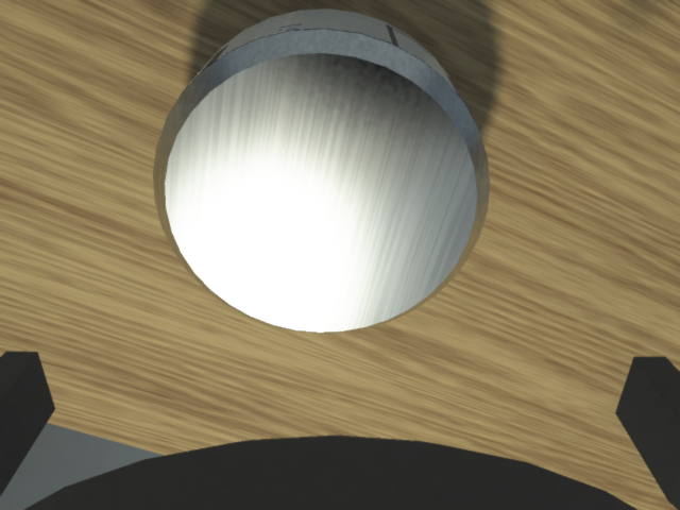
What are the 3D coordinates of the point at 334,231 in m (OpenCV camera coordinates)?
(-0.001, -0.006, 0.141)

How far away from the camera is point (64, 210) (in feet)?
0.586

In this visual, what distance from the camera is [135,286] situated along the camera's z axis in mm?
194

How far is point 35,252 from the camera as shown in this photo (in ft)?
0.614

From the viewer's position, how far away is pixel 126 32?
14.9cm

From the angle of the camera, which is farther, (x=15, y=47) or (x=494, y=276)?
(x=494, y=276)

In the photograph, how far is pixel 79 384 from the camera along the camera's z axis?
22.0 cm

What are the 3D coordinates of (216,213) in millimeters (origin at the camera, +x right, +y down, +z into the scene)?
(-31, -10, 139)

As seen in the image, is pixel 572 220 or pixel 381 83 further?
pixel 572 220

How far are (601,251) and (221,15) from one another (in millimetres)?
139

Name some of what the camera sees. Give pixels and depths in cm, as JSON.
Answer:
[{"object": "can", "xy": [322, 173], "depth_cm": 13.3}]

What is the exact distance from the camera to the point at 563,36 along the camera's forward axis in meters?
0.149

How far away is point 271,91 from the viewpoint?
0.402 ft

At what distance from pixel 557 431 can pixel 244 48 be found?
0.651 feet

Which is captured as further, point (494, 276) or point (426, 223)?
point (494, 276)

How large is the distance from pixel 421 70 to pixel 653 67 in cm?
7.6

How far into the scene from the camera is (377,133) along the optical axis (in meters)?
0.128

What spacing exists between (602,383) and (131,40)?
0.204m
